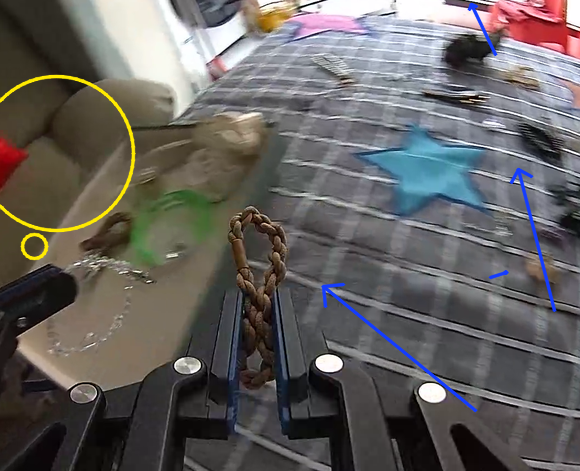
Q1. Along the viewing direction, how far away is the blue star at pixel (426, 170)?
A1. 29.4 cm

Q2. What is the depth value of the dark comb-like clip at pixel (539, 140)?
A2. 28.1 cm

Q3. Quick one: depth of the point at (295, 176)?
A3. 31.8 cm

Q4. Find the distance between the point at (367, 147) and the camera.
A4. 32.4 cm

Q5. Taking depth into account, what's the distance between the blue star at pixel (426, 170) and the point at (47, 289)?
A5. 30.6 cm

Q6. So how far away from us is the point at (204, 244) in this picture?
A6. 28.5 cm

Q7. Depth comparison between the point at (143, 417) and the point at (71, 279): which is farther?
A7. the point at (71, 279)

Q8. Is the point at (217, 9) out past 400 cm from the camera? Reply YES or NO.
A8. NO

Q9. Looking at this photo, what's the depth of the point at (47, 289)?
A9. 13.2 cm

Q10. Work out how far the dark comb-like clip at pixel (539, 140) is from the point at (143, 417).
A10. 39.8 cm

